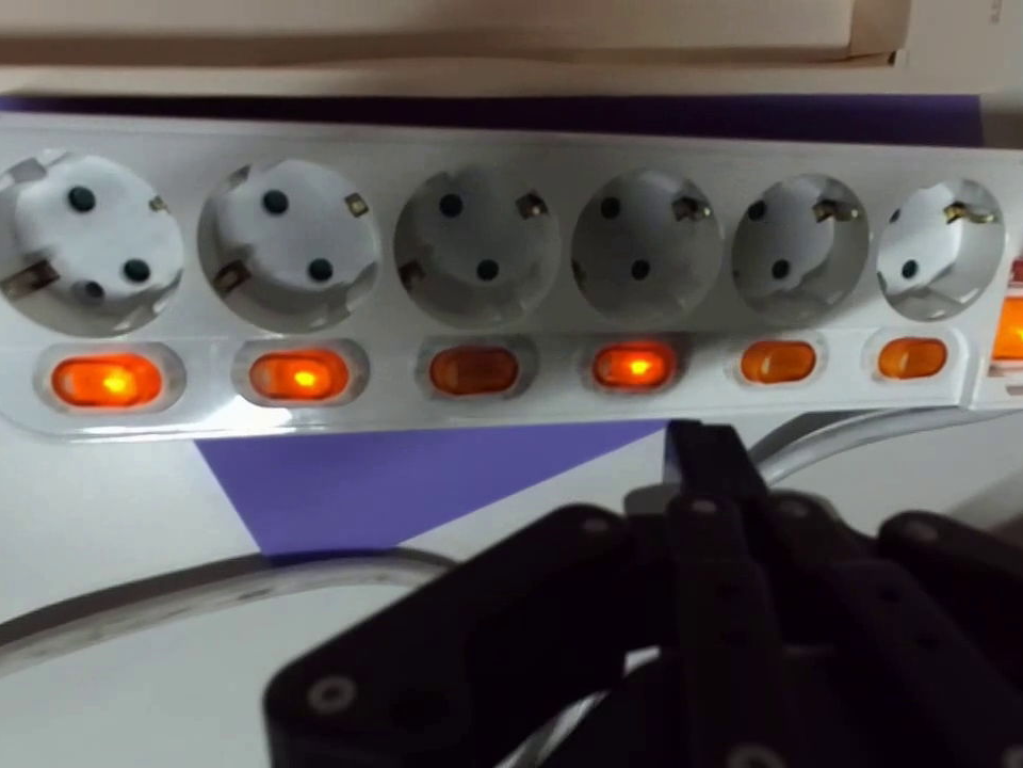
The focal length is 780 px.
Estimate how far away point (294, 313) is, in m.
0.189
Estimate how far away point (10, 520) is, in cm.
21.9
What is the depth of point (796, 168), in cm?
19.4
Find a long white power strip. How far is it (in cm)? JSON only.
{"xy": [212, 278], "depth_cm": 17.7}
